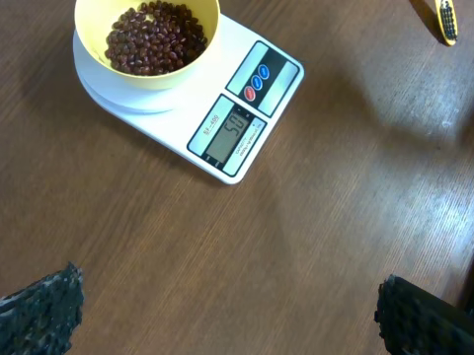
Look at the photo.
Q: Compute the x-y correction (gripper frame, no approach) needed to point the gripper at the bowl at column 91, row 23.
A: 125 mm left, 72 mm up.
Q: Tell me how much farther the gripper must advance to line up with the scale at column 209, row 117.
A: 240 mm.
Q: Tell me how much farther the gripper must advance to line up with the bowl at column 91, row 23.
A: 235 mm.
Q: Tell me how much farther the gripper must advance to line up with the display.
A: 239 mm.
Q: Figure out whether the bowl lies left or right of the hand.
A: Left.
